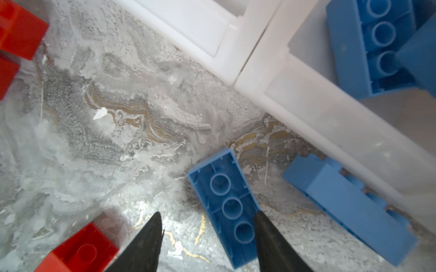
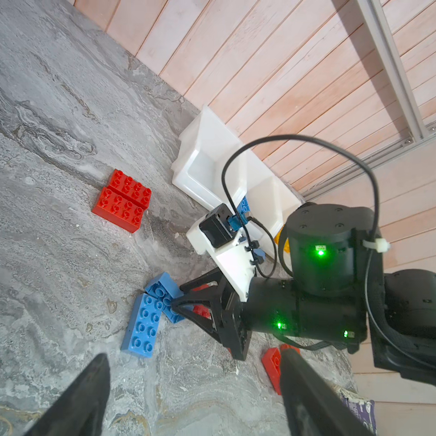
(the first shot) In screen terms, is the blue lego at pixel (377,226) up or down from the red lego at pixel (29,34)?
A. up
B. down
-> B
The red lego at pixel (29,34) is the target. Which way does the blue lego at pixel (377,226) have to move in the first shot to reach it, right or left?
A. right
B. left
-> B
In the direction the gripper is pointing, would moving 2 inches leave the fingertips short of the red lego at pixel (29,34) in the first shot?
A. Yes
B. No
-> A
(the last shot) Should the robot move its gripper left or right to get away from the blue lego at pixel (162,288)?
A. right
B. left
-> A
